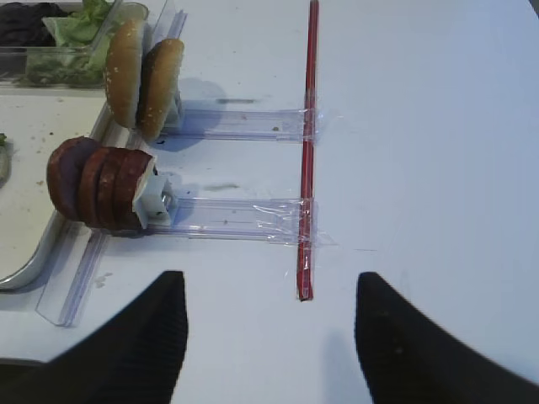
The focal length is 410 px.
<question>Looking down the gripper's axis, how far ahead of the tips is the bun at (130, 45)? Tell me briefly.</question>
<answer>0.235m along the approach axis.</answer>
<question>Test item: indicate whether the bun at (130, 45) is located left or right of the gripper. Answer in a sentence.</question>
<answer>For the bun at (130, 45), it's left.</answer>
